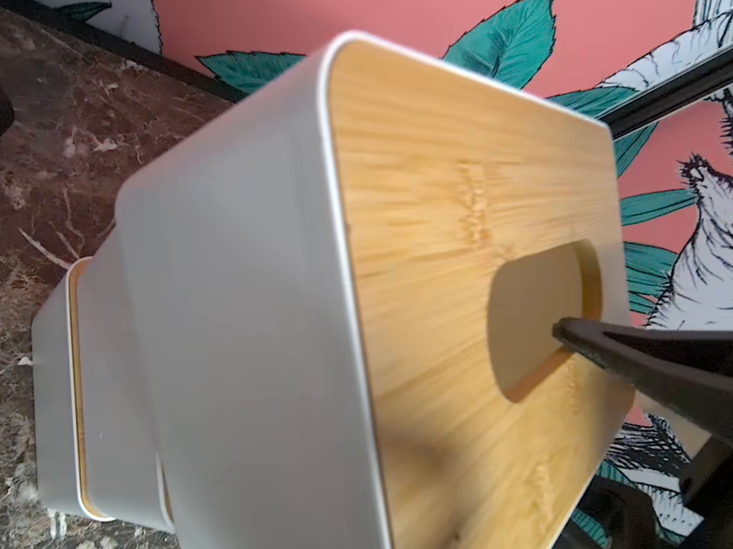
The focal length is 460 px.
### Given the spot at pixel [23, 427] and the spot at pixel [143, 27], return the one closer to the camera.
The spot at pixel [23, 427].

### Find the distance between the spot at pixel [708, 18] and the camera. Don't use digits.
Sixty centimetres.

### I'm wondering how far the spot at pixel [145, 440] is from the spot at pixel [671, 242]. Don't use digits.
Seventy-four centimetres.

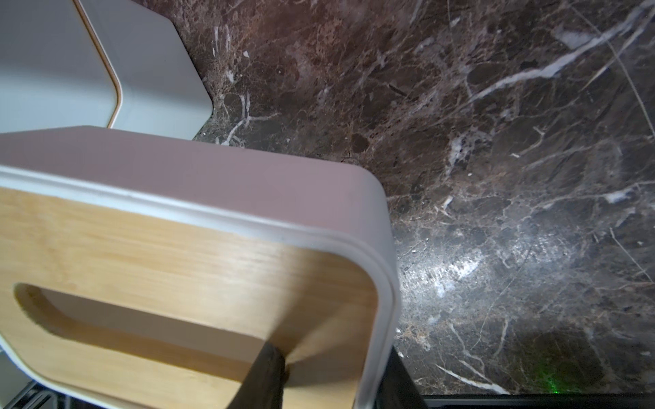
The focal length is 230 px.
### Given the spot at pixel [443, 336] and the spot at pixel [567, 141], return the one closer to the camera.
The spot at pixel [567, 141].

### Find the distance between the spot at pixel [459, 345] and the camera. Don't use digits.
Twenty-one centimetres.

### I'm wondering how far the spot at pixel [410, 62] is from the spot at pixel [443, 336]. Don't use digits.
Twenty-two centimetres.

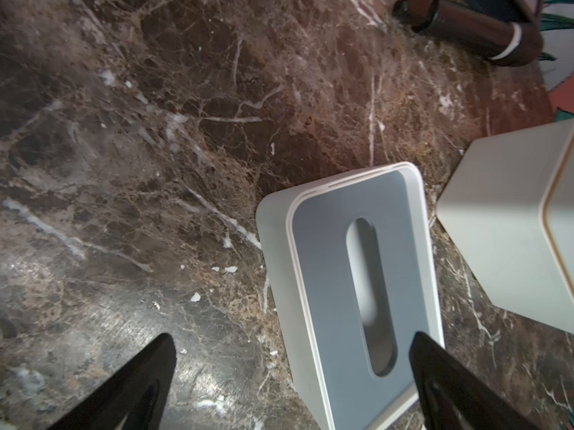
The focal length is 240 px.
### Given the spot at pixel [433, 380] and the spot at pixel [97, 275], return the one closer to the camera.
The spot at pixel [433, 380].

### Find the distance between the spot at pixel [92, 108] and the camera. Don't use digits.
Fifteen centimetres.

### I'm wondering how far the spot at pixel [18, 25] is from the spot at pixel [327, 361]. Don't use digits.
Twenty-six centimetres.

